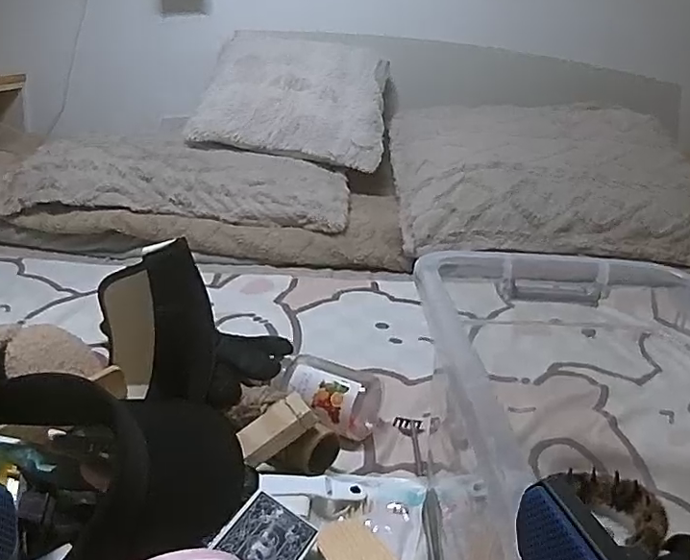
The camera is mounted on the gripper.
the spot at <629, 186> depth (from camera):
1062 millimeters
range to the spot at <306, 221>:
1030 millimeters
the spot at <114, 169>-to-spot at <586, 12> depth gap:
267 millimeters
the spot at <270, 300> distance from lens:
872 millimeters
range to the spot at <679, 89>:
1346 millimeters
